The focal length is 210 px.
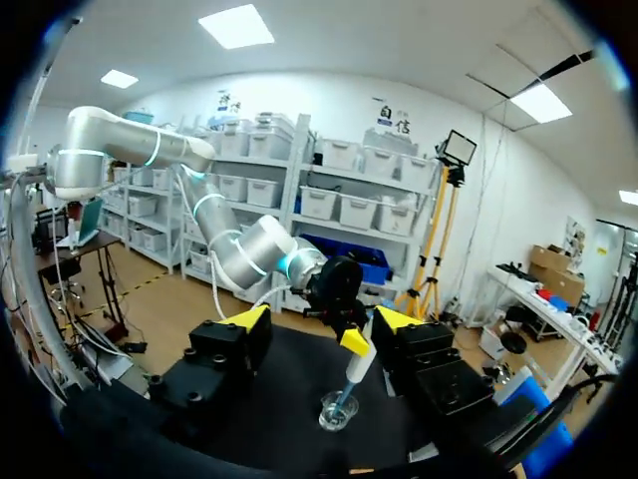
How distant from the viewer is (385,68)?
1657mm

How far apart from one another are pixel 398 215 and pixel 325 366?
1306 mm

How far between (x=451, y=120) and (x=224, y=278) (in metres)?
2.642

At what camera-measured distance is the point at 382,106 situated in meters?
1.947

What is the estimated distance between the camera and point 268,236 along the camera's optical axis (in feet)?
1.344

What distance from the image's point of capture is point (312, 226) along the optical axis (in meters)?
2.260

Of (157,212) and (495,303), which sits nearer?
(495,303)

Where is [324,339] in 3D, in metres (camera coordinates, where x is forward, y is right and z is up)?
(0.595, 0.003, -0.331)

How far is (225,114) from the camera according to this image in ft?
7.043

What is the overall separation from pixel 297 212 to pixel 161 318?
5.063 ft

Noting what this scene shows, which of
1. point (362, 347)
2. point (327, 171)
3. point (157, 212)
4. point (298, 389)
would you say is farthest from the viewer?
point (157, 212)

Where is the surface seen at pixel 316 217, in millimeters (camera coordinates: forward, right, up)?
(1671, -55, 126)

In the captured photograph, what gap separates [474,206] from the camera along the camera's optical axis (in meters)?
1.987

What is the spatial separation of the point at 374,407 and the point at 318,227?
1.969 m

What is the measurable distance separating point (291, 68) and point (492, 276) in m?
3.317

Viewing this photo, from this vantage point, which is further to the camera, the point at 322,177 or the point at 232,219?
the point at 322,177

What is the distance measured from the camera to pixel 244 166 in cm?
216.5

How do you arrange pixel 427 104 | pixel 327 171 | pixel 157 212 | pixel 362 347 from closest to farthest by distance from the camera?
pixel 362 347 → pixel 327 171 → pixel 427 104 → pixel 157 212

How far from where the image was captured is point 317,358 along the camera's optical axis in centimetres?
50.6

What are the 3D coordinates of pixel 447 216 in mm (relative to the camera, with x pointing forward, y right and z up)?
(2004, 1344, 184)

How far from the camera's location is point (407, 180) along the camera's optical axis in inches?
61.80

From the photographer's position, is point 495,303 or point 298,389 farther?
point 495,303

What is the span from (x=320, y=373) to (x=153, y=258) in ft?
8.933
